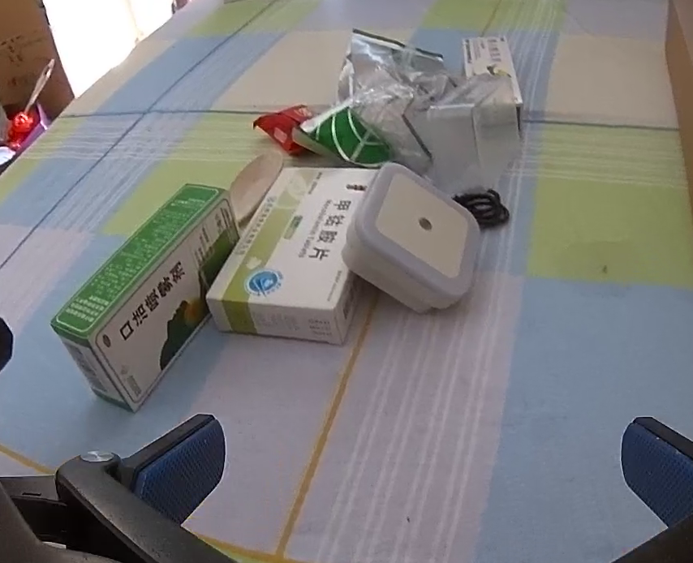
Between the spot at pixel x=105, y=246 and the spot at pixel x=63, y=407, the one that comes first in depth is the spot at pixel x=63, y=407.
Along the camera's viewing axis, the spot at pixel x=546, y=238 is 0.335 m out.
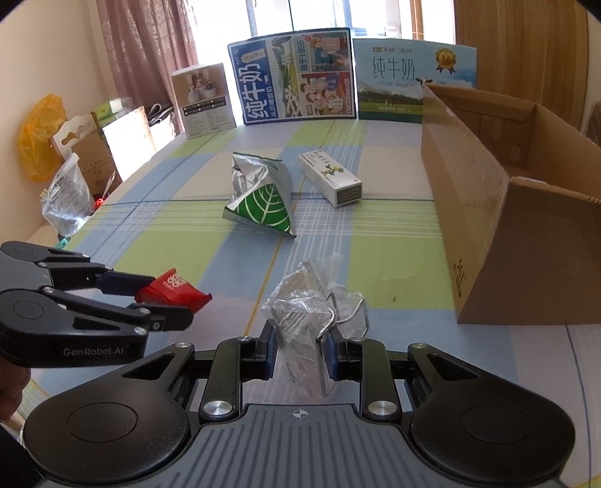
Between the spot at pixel x=214, y=361 and the spot at pixel x=289, y=330, the one that comes first in depth is the spot at pixel x=214, y=361.
Along the camera's viewing axis, the spot at pixel x=282, y=39 is 0.476 m out.
